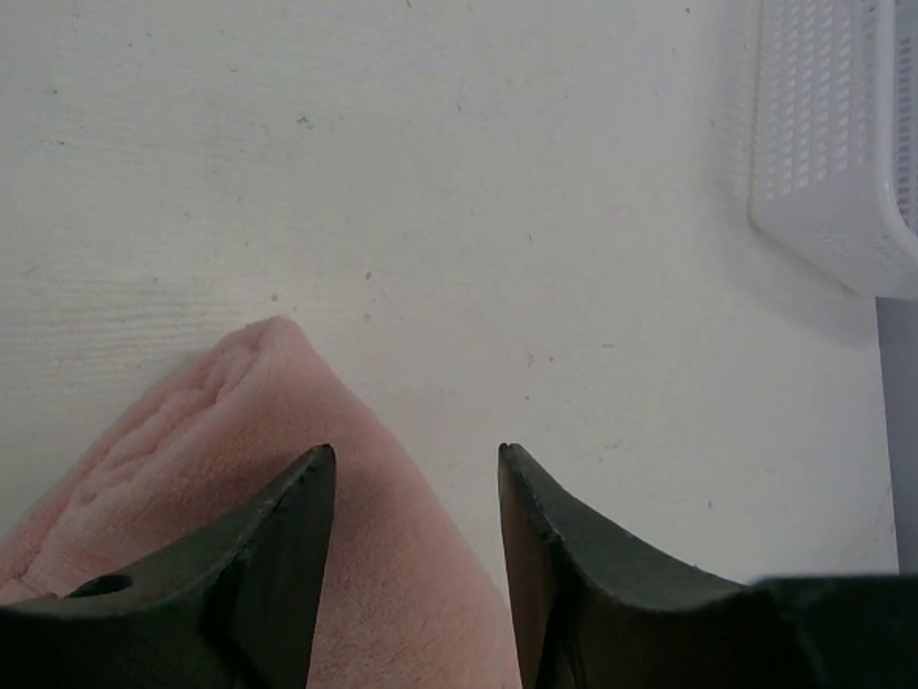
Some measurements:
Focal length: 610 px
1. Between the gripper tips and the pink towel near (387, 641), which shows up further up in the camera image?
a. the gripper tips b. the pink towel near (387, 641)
a
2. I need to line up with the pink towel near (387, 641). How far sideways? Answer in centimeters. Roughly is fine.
Left by 1 cm.
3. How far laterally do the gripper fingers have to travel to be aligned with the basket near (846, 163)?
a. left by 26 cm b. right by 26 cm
b
